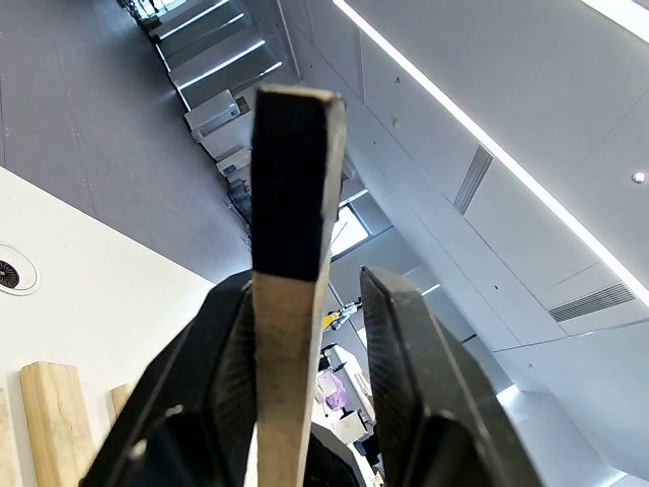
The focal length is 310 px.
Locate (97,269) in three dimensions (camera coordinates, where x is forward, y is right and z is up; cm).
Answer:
(39.0, -28.6, -1.3)

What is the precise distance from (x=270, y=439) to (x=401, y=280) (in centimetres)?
5.5

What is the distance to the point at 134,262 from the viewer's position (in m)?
0.47

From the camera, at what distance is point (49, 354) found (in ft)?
0.89

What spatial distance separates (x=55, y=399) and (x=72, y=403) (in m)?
0.01

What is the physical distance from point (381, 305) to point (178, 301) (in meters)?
0.54

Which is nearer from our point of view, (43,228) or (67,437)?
(67,437)

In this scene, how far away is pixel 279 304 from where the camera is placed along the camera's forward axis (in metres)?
0.06

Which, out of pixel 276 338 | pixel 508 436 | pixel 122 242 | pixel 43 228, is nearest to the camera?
pixel 508 436

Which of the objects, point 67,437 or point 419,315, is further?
point 67,437

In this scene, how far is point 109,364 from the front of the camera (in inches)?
12.95

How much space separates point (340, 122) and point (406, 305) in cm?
4.1

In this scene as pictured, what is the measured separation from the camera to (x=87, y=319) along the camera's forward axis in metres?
0.34

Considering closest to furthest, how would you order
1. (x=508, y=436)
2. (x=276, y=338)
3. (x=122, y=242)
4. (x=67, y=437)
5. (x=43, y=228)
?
1. (x=508, y=436)
2. (x=276, y=338)
3. (x=67, y=437)
4. (x=43, y=228)
5. (x=122, y=242)

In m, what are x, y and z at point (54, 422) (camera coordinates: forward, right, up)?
(0.225, -0.200, -0.121)

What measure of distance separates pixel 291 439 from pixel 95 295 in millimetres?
385

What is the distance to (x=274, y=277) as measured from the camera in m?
0.06

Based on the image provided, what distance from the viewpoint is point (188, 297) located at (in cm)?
57.3

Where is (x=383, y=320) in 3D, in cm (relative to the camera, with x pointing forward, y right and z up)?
(7.0, 1.4, -1.4)

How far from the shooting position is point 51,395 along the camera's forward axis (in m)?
0.23

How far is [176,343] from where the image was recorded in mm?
63

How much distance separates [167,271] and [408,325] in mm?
578

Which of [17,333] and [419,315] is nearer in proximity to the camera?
[419,315]
